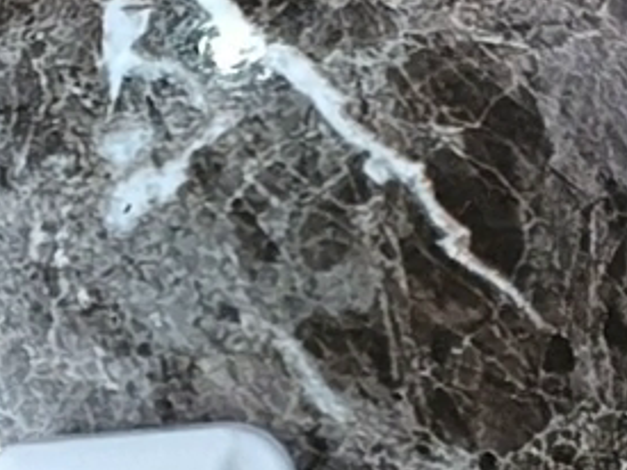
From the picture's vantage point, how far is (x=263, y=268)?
0.411 feet

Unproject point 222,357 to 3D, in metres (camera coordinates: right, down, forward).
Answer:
(-0.014, 0.019, 0.122)

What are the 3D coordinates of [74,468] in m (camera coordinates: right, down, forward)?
(-0.033, 0.032, 0.101)

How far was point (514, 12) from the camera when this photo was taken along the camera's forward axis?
0.438 feet

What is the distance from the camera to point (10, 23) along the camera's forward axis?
0.441ft

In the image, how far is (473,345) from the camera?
0.122 meters

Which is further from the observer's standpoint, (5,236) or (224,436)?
(5,236)

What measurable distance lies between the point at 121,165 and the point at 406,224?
48mm

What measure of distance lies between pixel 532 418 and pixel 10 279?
8.9cm

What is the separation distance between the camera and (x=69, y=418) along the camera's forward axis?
0.121m

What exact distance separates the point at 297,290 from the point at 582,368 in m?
0.048

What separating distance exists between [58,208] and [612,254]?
0.307ft

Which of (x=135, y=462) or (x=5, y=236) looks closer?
(x=135, y=462)

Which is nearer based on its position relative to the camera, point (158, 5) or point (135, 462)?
point (135, 462)

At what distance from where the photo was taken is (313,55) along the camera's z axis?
0.132 m

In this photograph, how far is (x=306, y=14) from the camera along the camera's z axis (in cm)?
13.4

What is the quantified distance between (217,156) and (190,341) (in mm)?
31

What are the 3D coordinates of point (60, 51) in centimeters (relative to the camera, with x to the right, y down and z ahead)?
(-4.5, -3.3, 13.3)

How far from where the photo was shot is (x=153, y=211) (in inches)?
5.00

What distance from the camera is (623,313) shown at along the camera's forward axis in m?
0.123

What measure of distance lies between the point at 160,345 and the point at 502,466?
0.058 meters
